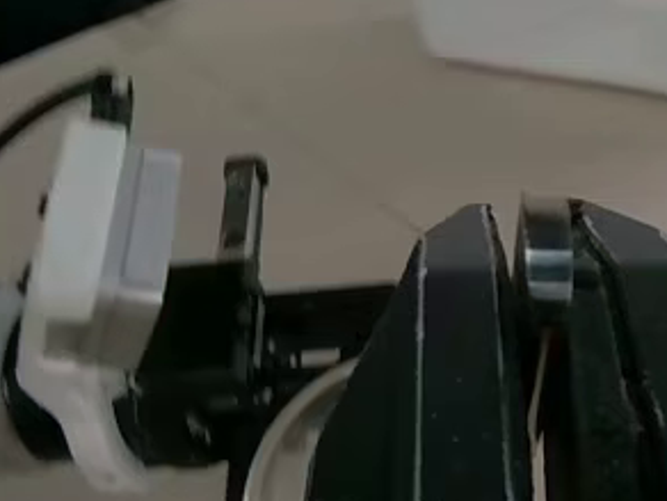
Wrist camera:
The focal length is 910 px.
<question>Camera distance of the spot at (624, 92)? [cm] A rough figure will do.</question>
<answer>46 cm.</answer>
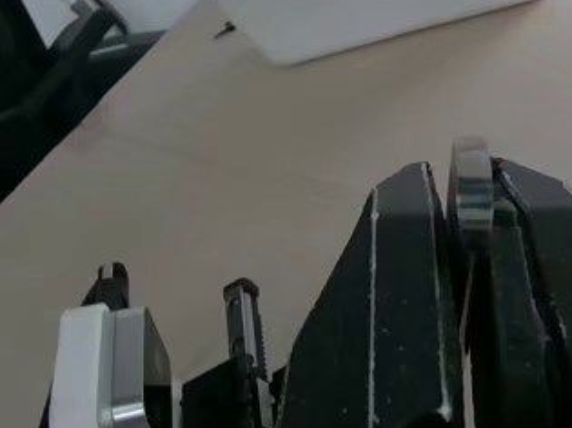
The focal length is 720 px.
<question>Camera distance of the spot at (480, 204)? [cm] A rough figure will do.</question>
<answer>7 cm.</answer>
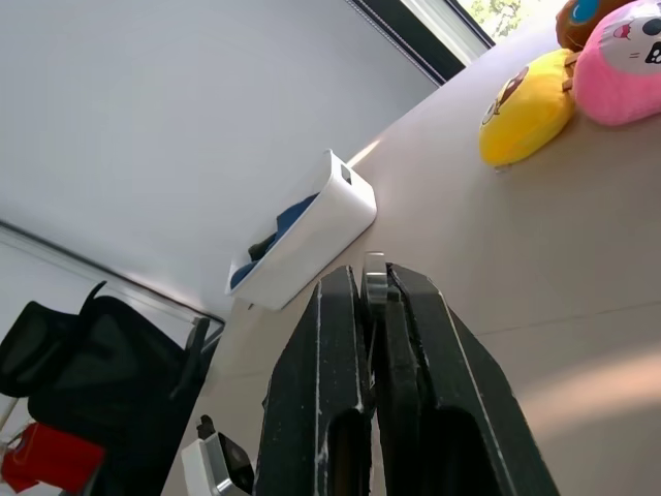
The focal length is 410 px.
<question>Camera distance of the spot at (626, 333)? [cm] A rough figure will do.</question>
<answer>23 cm.</answer>
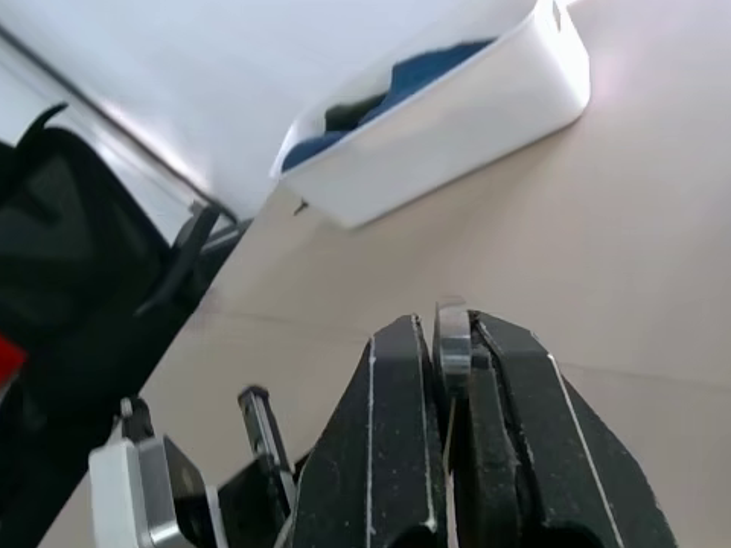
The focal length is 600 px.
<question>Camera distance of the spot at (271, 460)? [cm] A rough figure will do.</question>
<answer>27 cm.</answer>
